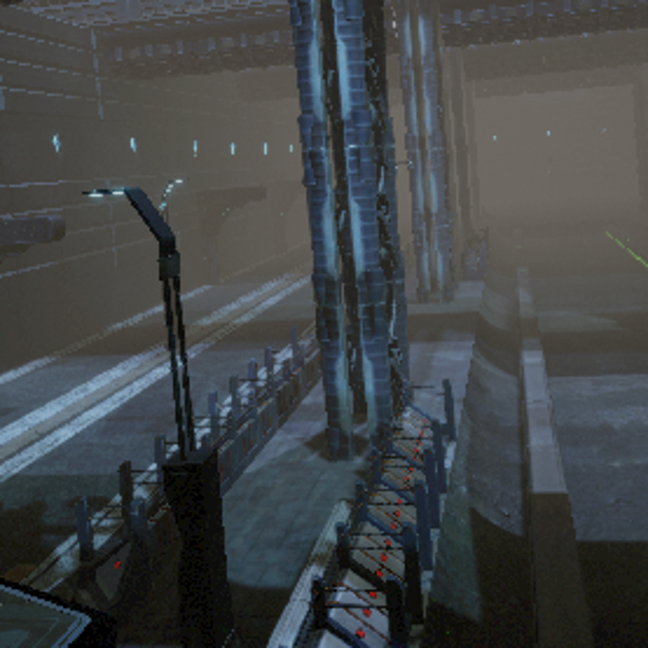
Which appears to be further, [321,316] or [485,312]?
[485,312]

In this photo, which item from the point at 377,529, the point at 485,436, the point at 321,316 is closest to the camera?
the point at 377,529

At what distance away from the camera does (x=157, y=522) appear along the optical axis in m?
11.9

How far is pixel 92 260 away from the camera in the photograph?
2963cm

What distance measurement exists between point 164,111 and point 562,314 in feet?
67.6

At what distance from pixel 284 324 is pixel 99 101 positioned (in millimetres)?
11826

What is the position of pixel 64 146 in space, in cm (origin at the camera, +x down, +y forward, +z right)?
(-682, 2805, -957)

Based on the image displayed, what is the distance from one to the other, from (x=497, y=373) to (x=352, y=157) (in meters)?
10.8

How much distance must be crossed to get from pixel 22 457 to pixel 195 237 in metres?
22.5

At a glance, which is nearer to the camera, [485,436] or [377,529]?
[377,529]

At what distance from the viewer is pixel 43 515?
14367 mm

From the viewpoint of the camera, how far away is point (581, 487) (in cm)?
1534

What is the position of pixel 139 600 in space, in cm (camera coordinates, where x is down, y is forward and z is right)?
(357, 1112, -242)

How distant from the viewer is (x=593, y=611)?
11537mm

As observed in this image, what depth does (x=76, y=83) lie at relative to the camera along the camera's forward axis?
92.8 ft

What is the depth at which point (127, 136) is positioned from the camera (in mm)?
32458

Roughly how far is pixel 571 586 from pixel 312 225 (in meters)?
7.41

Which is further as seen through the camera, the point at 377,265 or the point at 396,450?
the point at 377,265

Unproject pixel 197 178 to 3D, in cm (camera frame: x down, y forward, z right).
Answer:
(-782, 3900, -647)

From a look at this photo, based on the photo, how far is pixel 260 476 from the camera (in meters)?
14.9

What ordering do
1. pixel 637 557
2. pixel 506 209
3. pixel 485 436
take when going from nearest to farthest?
pixel 637 557 → pixel 485 436 → pixel 506 209

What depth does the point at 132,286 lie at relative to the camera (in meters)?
33.0

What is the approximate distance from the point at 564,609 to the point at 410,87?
21.3 m
